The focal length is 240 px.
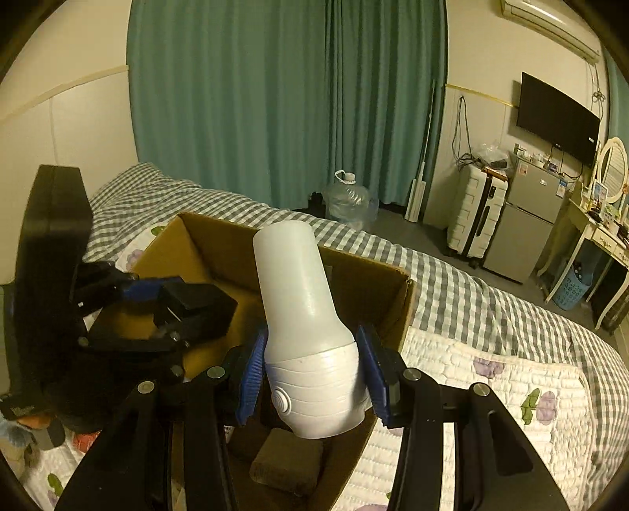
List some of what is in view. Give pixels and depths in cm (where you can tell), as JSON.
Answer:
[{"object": "white bottle", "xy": [302, 315], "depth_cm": 10.4}, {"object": "tan block", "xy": [286, 460], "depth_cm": 13.1}, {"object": "grey checked cover", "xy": [452, 275], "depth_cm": 30.0}, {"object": "floral quilt", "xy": [511, 393]}]

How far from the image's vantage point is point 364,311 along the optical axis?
0.204 meters

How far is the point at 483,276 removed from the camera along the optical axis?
1322mm

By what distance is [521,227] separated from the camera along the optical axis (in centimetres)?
106.3

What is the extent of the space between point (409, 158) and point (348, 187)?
2.528 ft

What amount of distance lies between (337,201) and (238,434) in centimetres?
134.1

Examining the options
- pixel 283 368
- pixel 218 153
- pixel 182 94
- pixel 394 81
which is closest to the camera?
pixel 283 368

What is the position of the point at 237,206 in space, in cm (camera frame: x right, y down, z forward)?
(-14.7, -11.0, 43.7)

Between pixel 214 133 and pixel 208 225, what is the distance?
3.522ft

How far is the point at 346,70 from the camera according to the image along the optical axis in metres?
1.487

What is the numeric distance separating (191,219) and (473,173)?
142.1 centimetres

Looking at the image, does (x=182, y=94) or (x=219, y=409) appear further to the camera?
(x=182, y=94)

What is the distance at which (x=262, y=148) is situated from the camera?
50.42 inches

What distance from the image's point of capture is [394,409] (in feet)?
0.215

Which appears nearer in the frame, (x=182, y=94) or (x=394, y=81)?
(x=182, y=94)

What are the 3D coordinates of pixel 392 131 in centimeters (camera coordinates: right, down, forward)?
(61.0, -102.6, 160.8)

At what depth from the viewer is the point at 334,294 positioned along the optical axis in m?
0.205

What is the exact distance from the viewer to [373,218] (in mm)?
1698
